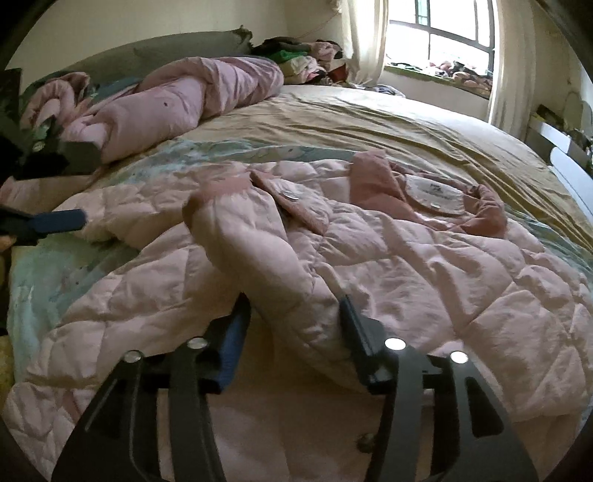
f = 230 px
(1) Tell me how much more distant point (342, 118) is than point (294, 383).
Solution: The distance from the camera to point (342, 118) minus the distance to point (294, 383) comes out to 19.6 in.
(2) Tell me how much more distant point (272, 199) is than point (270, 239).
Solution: The distance from the camera to point (272, 199) minus the distance to point (270, 239) comes out to 1.0 in.
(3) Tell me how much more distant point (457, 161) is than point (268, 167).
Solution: The distance from the camera to point (457, 161) minus the distance to point (268, 167) comes out to 2.9 in.
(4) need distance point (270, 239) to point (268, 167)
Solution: The Euclidean distance from point (270, 239) to point (268, 167) measures 8.8 in.
